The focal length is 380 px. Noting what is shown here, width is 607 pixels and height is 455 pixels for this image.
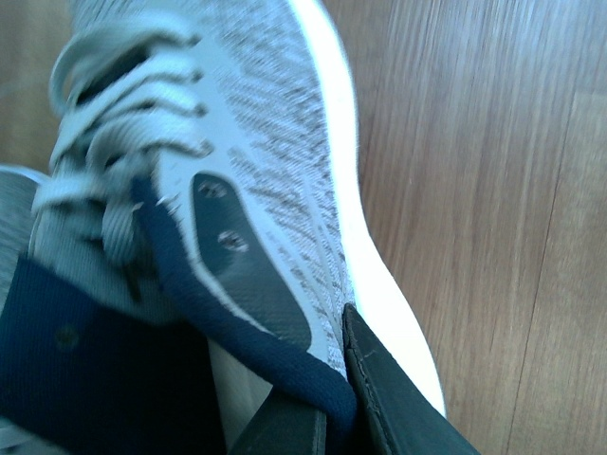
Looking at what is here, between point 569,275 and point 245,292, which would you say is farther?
point 569,275

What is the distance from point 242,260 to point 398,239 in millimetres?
152

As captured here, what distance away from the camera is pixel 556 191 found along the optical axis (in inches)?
8.13

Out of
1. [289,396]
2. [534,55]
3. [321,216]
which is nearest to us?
[289,396]

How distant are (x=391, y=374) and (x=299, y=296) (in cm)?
2.3

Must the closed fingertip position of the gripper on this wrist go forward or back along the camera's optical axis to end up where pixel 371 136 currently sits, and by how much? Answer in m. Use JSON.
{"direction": "forward", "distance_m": 0.109}

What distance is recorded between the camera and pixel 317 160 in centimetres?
11.3

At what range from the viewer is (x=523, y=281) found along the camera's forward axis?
0.208 m

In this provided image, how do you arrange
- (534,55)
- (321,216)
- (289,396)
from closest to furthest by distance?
1. (289,396)
2. (321,216)
3. (534,55)

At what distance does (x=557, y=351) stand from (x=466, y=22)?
0.190 metres

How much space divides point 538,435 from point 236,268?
0.228 meters

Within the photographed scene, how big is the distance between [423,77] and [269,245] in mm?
173

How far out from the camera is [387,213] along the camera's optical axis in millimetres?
210

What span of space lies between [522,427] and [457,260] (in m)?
0.102

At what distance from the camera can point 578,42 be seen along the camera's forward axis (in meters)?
0.205

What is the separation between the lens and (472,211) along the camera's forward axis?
0.683 ft

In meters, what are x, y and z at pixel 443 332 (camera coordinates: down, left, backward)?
(0.056, -0.078, -0.211)

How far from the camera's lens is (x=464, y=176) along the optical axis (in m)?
0.208

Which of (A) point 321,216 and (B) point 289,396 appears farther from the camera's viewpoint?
(A) point 321,216

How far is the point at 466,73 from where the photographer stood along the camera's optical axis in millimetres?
207

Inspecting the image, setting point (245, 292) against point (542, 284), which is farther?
point (542, 284)

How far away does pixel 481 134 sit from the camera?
20.7cm

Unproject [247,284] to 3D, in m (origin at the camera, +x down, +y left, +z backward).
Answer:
(0.010, 0.010, -0.070)

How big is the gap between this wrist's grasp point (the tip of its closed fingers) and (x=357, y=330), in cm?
2.2

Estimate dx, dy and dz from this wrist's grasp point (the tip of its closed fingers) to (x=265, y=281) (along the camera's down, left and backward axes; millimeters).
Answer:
(-13, 15, 28)

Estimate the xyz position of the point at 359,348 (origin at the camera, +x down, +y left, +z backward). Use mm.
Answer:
(23, -11, -75)

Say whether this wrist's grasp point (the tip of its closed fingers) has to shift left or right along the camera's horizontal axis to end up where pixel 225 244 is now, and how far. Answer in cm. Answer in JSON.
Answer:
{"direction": "left", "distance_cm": 2.3}
